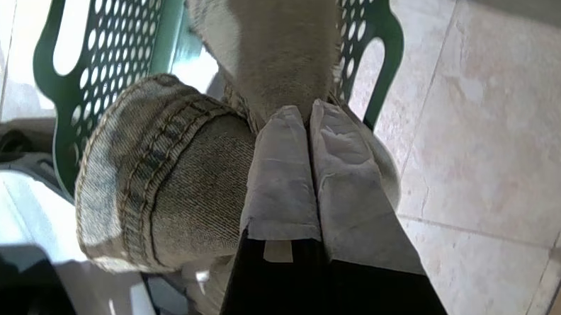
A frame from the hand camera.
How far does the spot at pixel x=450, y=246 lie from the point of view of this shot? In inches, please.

About 34.1 inches

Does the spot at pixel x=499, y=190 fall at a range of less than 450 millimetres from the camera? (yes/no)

No

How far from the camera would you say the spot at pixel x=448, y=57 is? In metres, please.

About 0.780 metres

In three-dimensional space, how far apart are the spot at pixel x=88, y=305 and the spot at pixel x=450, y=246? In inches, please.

About 24.9 inches

